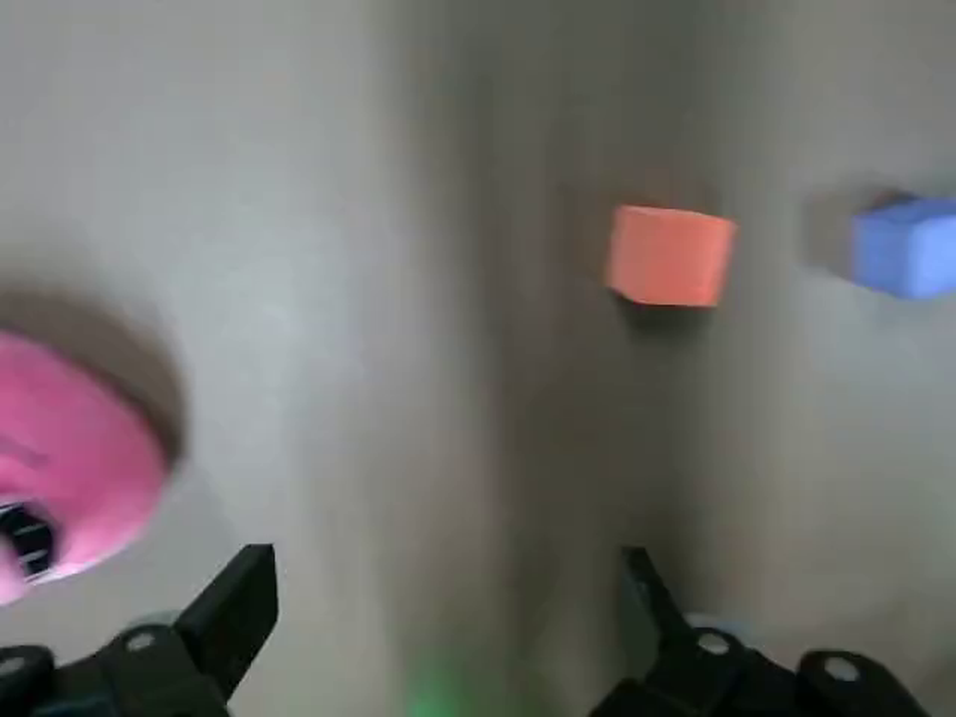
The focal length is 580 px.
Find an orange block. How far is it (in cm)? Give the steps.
Location: (671, 256)
Edges: (661, 305), (676, 209)
Apparent size = sqrt((676 - 661)^2 + (305 - 209)^2) = 97 px
Physical size ≈ 7.0 cm
Depth = focal length * physical size / apparent size = 580 * 7.0 / 97 = 41.9 cm
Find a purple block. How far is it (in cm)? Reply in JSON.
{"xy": [907, 250], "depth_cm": 45.4}
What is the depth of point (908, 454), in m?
0.563
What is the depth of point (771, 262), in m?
0.476
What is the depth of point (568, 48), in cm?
40.4
